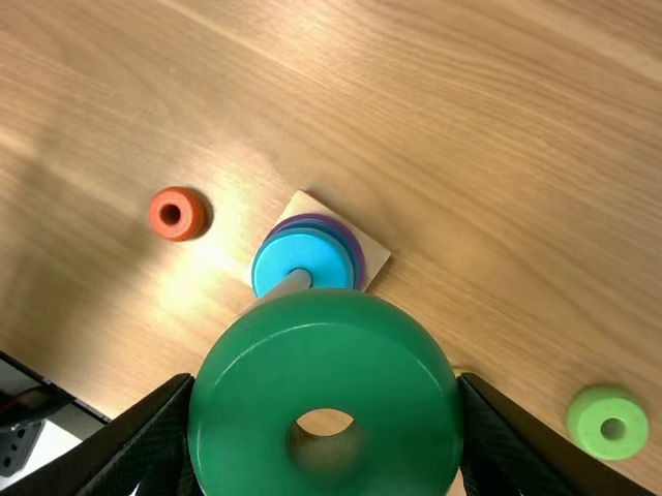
Prompt: Compare the depth of the spot at (378,479) and the spot at (516,307). Which is farther?
Response: spot at (516,307)

Prompt: The spot at (244,230) from the spot at (516,307), distance? Use millimeters. Just the number.
Response: 222

Prompt: How far into the scene is the spot at (244,230), counting from the camera? Use millimeters. Just the number.
Response: 327

